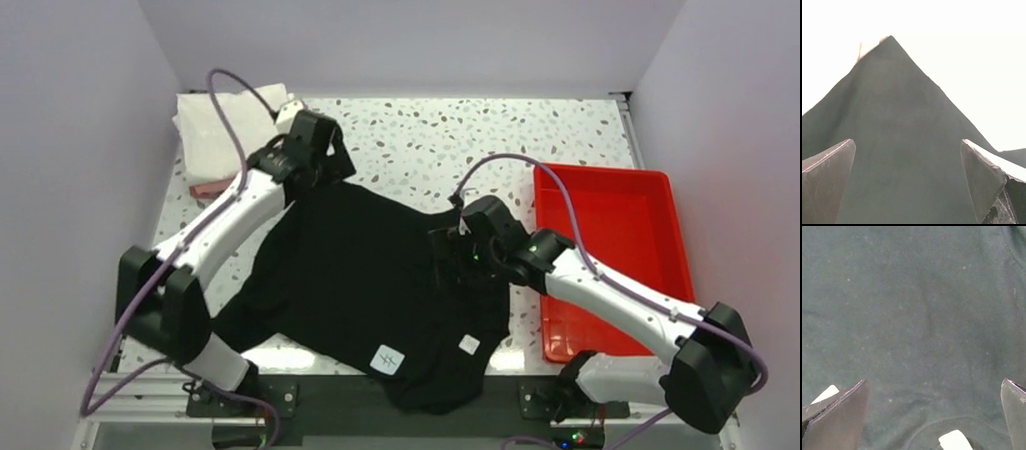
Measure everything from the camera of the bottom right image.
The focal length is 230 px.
The neckline near (946,439) is at a depth of 10.8 inches.
From the hand's current position, the neckline near (946,439) is to the right.
